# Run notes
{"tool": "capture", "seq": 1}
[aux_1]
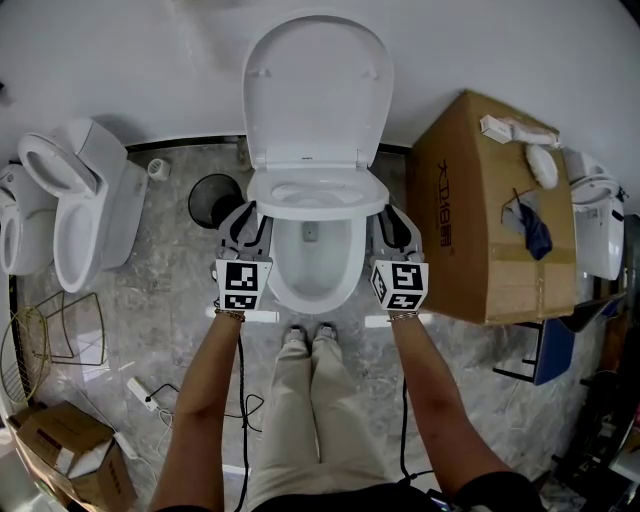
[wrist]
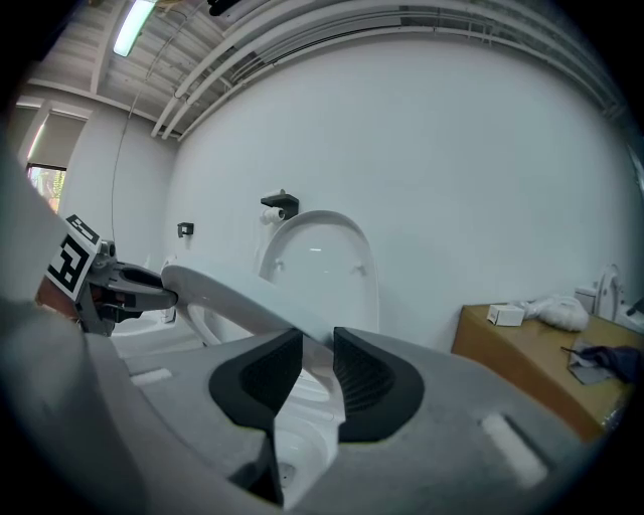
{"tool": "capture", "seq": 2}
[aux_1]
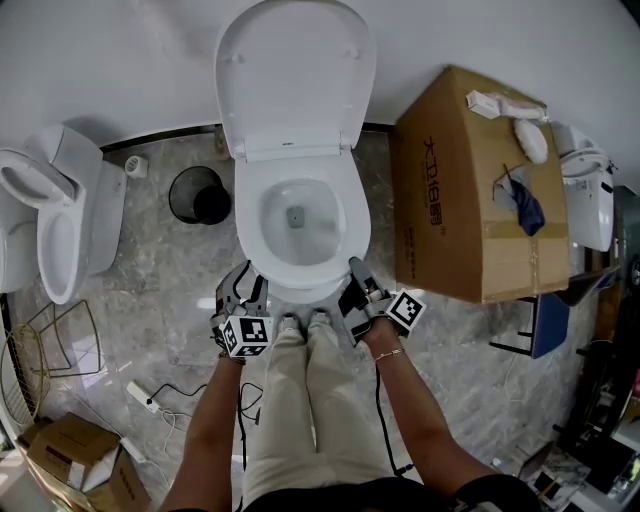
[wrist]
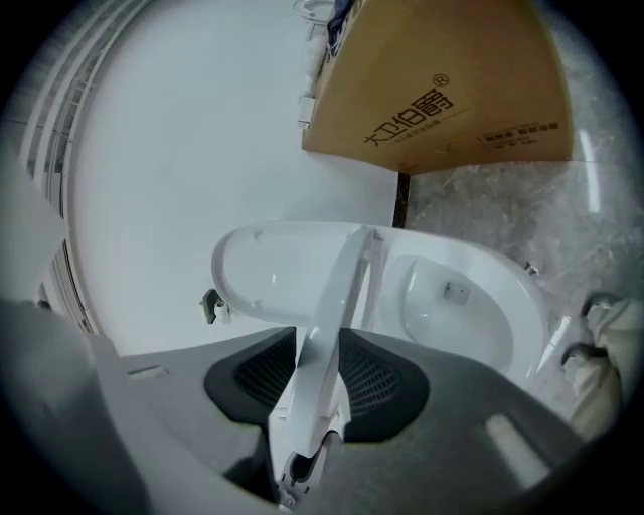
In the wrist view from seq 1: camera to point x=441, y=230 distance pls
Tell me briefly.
The camera is 481 mm from point x=441, y=230.

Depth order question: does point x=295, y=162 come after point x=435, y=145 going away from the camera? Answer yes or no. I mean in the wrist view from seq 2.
Yes.

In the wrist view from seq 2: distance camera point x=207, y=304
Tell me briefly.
It's 633 mm away.

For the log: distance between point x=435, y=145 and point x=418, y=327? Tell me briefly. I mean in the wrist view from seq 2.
I'd say 634 mm.

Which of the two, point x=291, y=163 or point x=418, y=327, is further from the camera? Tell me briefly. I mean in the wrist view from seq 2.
Point x=291, y=163 lies farther out.

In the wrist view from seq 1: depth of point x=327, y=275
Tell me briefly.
It's roughly 439 mm from the lens.

